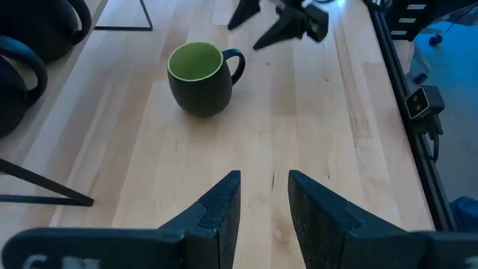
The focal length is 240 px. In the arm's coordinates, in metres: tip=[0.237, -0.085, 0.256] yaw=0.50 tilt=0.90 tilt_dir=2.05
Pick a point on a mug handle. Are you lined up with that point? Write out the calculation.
Mug handle: pixel (233, 52)
Spot straight below the gripper: (245, 250)
Error right in the image ≈ -0.020 m
Error up in the image ≈ 0.297 m
Image right, in the arm's axes = (cos(yaw), sin(yaw)) = (cos(0.50), sin(0.50)) = (0.878, 0.479)
Image up, in the arm's axes = (-sin(yaw), cos(yaw)) = (-0.479, 0.878)
Move = error right · image right + error up · image up = -0.020 · (0.878, 0.479) + 0.297 · (-0.479, 0.878) = (-0.160, 0.251) m
New position = tip + move = (0.237, -0.085) + (-0.160, 0.251) = (0.077, 0.166) m
Length of the move = √((-0.160)² + 0.251²) = 0.298 m
Lined up (within 0.02 m)? 0.298 ≥ 0.02, so no
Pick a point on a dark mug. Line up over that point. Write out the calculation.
Dark mug: pixel (202, 81)
Spot straight below the gripper: (245, 250)
Error right in the image ≈ -0.063 m
Error up in the image ≈ 0.205 m
Image right, in the arm's axes = (cos(yaw), sin(yaw)) = (cos(0.50), sin(0.50)) = (0.878, 0.479)
Image up, in the arm's axes = (-sin(yaw), cos(yaw)) = (-0.479, 0.878)
Move = error right · image right + error up · image up = -0.063 · (0.878, 0.479) + 0.205 · (-0.479, 0.878) = (-0.154, 0.150) m
New position = tip + move = (0.237, -0.085) + (-0.154, 0.150) = (0.083, 0.065) m
Length of the move = √((-0.154)² + 0.150²) = 0.215 m
Lined up already (within 0.02 m)? 0.215 ≥ 0.02, so no
